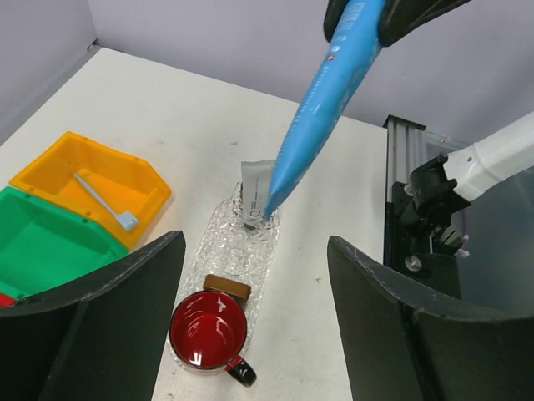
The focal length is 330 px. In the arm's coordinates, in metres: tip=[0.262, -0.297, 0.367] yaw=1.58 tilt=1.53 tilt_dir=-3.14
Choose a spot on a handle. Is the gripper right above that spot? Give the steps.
Handle: at (238, 368)
Going straight down, the gripper lands at: (224, 361)
Gap right in the picture: about 0.016 m
Gap up in the picture: about -0.004 m
Picture right, in the arm's axes = (cos(yaw), sin(yaw)) = (cos(1.58), sin(1.58)) = (-0.009, 1.000)
Picture up, in the arm's axes = (-sin(yaw), cos(yaw)) = (-1.000, -0.009)
Move = gap right * picture right + gap up * picture up = 0.016 * (-0.009, 1.000) + (-0.004) * (-1.000, -0.009) = (0.004, 0.016) m
Target = tip + move = (0.262, -0.297) + (0.004, 0.016) = (0.266, -0.281) m
Distance to move = sqrt(0.004^2 + 0.016^2) = 0.016 m
Lined up (within 0.02 m)? 0.016 < 0.02, so yes
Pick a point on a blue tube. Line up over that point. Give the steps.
Blue tube: at (355, 48)
Going straight down, the gripper lands at: (224, 361)
Gap right in the picture: about 0.040 m
Gap up in the picture: about 0.083 m
Picture right, in the arm's axes = (cos(yaw), sin(yaw)) = (cos(1.58), sin(1.58)) = (-0.009, 1.000)
Picture up, in the arm's axes = (-sin(yaw), cos(yaw)) = (-1.000, -0.009)
Move = gap right * picture right + gap up * picture up = 0.040 * (-0.009, 1.000) + 0.083 * (-1.000, -0.009) = (-0.083, 0.039) m
Target = tip + move = (0.262, -0.297) + (-0.083, 0.039) = (0.179, -0.258) m
Distance to move = sqrt((-0.083)^2 + 0.039^2) = 0.092 m
Already lined up (within 0.02 m)? 0.092 >= 0.02, so no
